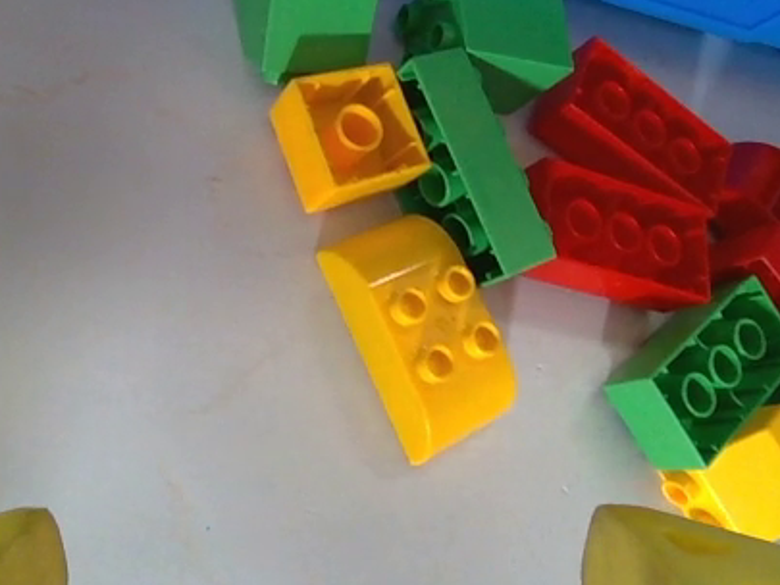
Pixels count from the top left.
If this picture were rotated 90 degrees counterclockwise, which of the long green brick near (x=723, y=353) or the orange hollow brick near (x=345, y=131) would be further left?
the orange hollow brick
If you had to point to where the long green brick near (x=723, y=353) is, would you point left or right of centre?
right
If this photo were mirrored horizontally, which would appear on the left, the long green brick near (x=723, y=353) or the orange hollow brick near (x=345, y=131)?
the long green brick
